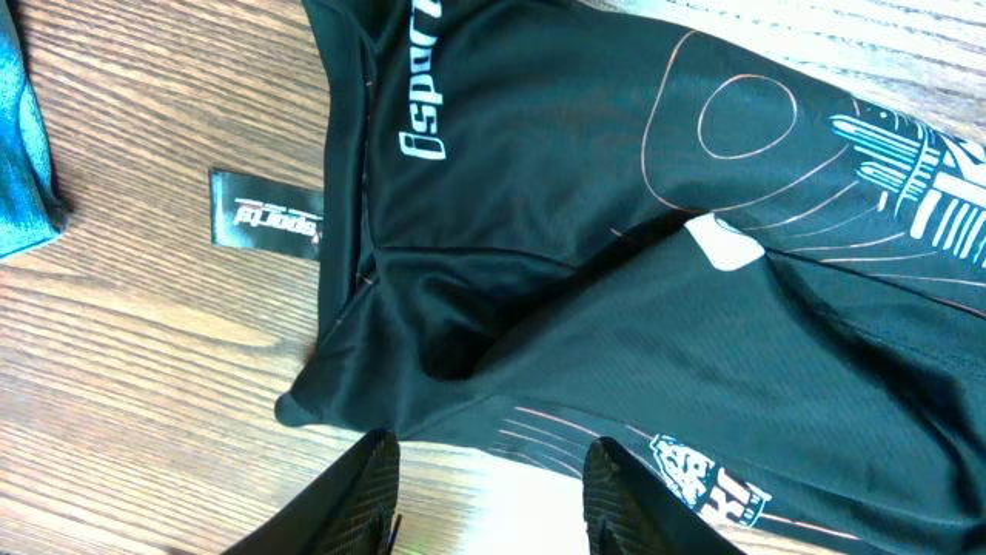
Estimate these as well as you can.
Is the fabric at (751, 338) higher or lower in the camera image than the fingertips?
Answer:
The fabric at (751, 338) is higher in the camera image.
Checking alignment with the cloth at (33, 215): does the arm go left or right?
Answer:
Looks like left.
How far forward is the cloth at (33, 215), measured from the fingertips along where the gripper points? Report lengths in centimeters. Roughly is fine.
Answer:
Estimated 10 centimeters.
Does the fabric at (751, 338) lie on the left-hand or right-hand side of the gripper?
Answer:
Should be right.
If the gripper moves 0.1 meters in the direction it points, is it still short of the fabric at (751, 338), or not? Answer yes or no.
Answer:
No
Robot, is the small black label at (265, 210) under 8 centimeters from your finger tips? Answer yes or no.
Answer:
No
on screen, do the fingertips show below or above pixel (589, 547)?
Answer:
The fingertips appear above pixel (589, 547) in the picture.
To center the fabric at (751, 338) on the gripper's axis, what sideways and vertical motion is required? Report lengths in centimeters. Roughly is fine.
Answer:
The gripper should go 9 centimeters to the right and 2 centimeters down.
